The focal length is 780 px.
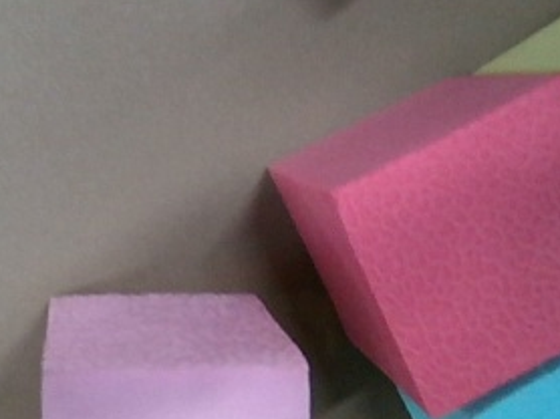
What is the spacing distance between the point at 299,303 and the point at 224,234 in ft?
0.102

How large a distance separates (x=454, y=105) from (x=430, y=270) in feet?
0.148

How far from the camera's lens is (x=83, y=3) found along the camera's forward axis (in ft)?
0.693

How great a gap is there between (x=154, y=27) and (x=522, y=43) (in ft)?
0.359

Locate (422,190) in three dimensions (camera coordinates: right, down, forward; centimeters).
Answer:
(3.0, -0.4, 17.9)

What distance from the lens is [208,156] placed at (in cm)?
22.6

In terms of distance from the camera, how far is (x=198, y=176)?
22.6cm

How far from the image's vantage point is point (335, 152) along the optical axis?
0.686ft

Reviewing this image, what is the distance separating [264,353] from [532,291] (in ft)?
0.204

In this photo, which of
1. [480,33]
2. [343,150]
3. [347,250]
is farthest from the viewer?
[480,33]

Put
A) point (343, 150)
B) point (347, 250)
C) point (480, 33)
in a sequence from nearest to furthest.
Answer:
point (347, 250)
point (343, 150)
point (480, 33)

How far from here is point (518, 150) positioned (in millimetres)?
183

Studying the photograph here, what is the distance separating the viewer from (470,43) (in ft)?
0.789

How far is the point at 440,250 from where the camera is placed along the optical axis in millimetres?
182

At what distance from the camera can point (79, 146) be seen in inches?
8.52

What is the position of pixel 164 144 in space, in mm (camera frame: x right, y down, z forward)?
(-34, -19, 222)

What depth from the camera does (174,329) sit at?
0.196 m

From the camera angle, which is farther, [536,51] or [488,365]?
[536,51]

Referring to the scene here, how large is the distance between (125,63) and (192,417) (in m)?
0.101

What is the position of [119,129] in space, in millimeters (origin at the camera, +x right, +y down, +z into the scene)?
(-46, -23, 219)

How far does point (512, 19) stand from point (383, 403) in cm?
12.2

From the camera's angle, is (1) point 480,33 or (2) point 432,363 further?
(1) point 480,33

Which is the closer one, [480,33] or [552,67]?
[552,67]
